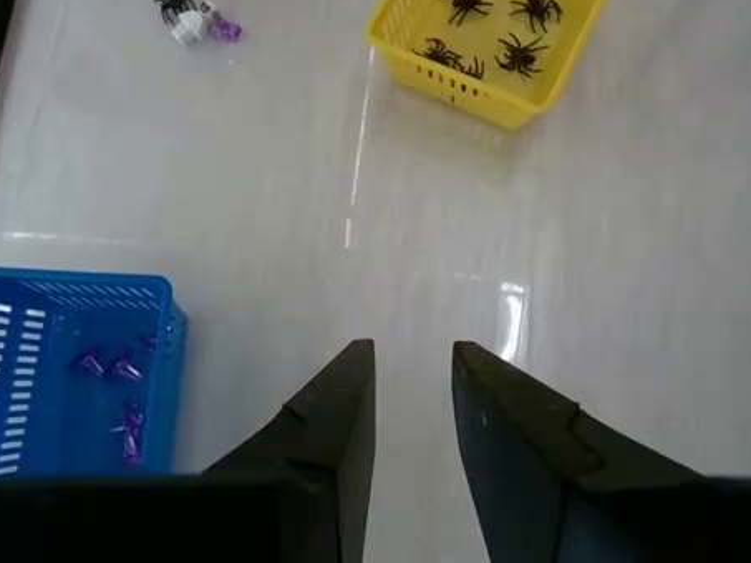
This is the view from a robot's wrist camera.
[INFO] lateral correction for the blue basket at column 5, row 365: Left.
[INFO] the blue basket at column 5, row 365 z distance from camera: 30.2 centimeters.
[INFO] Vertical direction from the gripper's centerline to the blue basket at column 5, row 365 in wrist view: Down.
